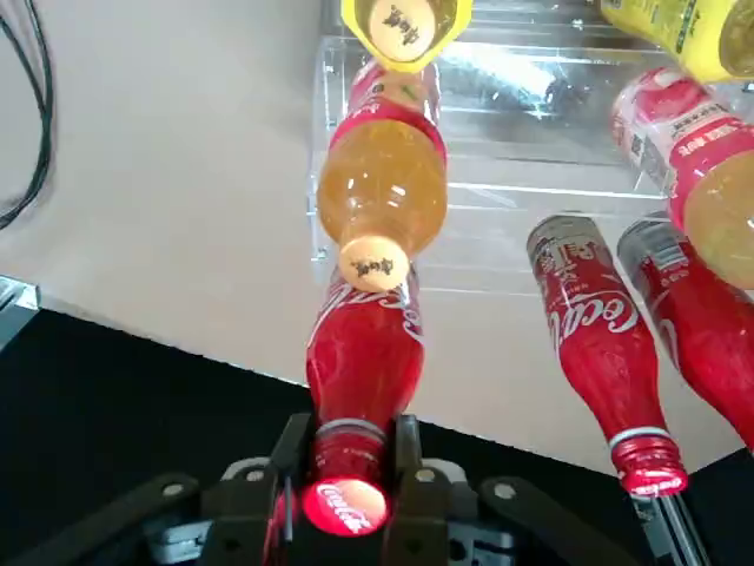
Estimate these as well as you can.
How far from the camera would you say the slim red bottle at (603, 342) is in metres? Answer in JSON. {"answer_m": 0.239}
In terms of depth, which comes first from the camera: the cap at (648, 460) or the red cola bottle at (702, 317)? Answer in JSON. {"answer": "cap"}
The slim red bottle at (603, 342) — how wide is it in reality in metres? Answer in JSON. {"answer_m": 0.048}
need width of the cap at (648, 460)
In metres, please. Answer in JSON. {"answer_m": 0.027}
